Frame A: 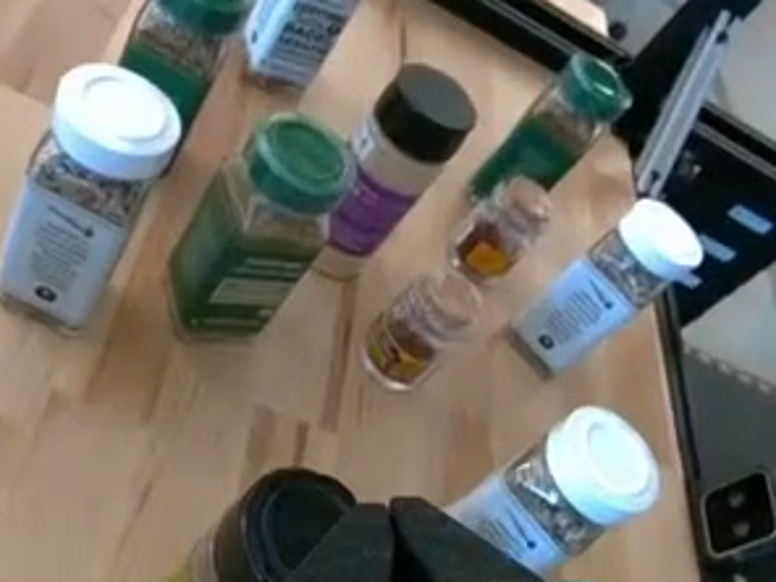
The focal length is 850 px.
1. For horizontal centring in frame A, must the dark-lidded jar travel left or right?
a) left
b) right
b)
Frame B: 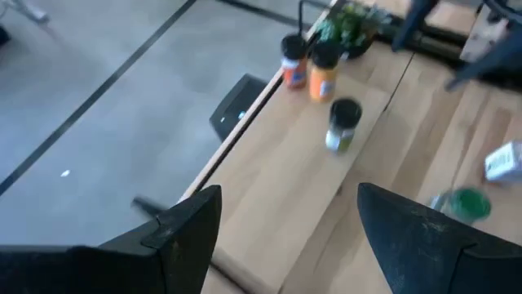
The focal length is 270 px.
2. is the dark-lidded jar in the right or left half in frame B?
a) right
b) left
a)
